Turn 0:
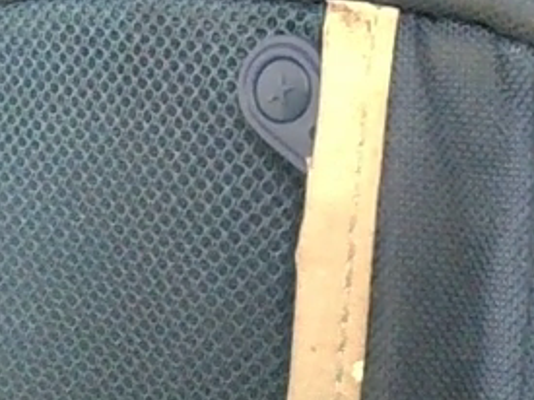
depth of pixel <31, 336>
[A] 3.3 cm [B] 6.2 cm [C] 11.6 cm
[C] 11.6 cm
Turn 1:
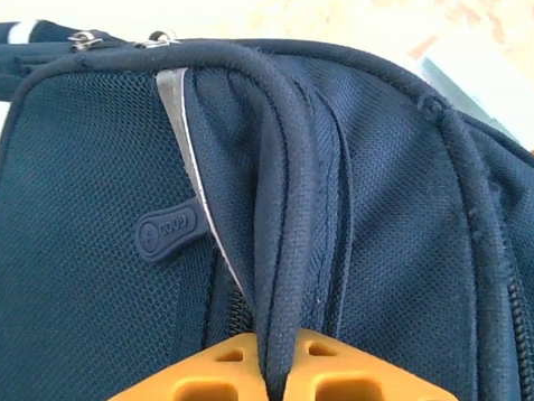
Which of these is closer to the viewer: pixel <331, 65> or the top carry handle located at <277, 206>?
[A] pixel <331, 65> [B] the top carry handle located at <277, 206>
[B] the top carry handle located at <277, 206>
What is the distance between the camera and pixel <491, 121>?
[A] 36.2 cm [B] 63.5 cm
[A] 36.2 cm
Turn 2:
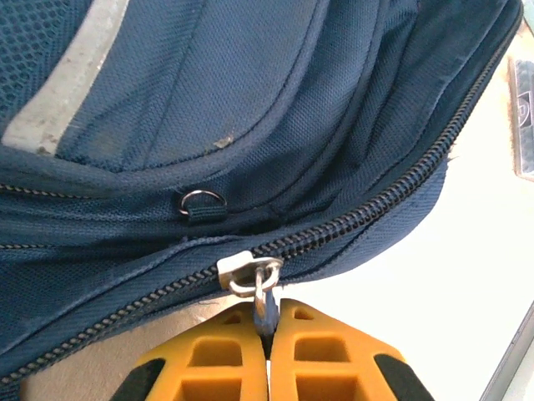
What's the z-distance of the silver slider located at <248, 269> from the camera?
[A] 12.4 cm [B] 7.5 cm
[B] 7.5 cm
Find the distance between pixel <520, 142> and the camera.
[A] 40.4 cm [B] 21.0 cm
[B] 21.0 cm
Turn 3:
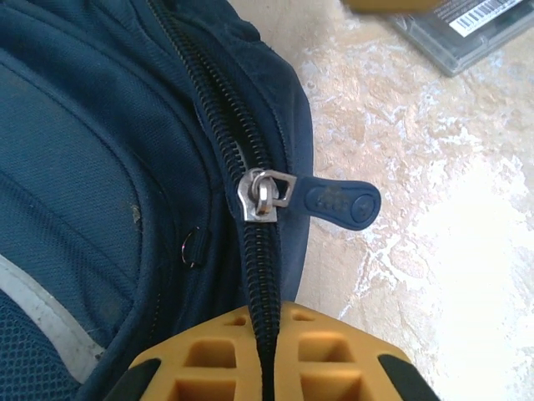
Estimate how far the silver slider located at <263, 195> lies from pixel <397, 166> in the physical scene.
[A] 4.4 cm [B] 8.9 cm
[B] 8.9 cm
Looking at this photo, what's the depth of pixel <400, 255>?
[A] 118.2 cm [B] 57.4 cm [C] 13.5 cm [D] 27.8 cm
[C] 13.5 cm
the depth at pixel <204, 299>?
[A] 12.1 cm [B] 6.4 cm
[A] 12.1 cm
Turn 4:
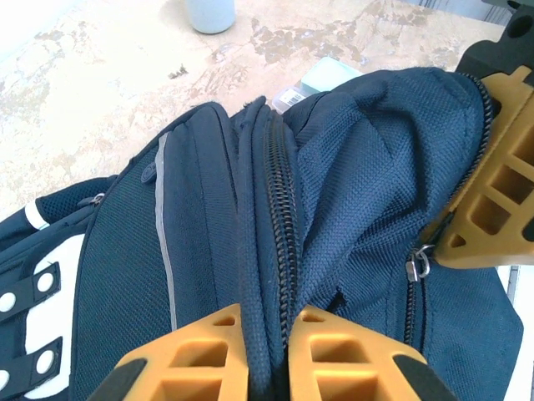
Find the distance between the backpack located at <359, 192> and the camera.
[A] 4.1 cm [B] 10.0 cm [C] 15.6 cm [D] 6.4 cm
[B] 10.0 cm
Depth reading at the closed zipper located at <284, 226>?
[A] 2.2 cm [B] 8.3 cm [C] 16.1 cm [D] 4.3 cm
[B] 8.3 cm
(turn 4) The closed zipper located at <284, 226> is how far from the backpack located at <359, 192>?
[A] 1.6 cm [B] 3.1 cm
[B] 3.1 cm
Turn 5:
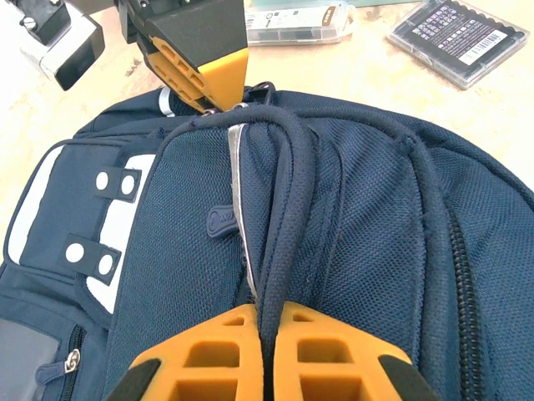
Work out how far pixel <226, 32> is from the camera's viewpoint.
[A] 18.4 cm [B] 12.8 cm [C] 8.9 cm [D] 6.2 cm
[A] 18.4 cm
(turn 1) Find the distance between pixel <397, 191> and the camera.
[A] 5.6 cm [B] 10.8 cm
[B] 10.8 cm
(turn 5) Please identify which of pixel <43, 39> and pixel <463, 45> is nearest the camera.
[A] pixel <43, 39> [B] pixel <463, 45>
[A] pixel <43, 39>
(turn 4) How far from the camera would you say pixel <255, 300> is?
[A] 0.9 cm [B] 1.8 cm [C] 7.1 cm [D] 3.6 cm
[C] 7.1 cm
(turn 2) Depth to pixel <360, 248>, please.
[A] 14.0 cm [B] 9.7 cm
[B] 9.7 cm
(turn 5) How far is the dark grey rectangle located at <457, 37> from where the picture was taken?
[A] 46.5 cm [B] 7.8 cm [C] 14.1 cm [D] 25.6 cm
[D] 25.6 cm
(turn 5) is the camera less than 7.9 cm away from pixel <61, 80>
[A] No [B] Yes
[A] No
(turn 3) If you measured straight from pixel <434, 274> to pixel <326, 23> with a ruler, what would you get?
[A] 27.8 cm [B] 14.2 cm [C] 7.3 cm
[B] 14.2 cm
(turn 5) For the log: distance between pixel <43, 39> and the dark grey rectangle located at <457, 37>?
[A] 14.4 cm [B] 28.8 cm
[B] 28.8 cm
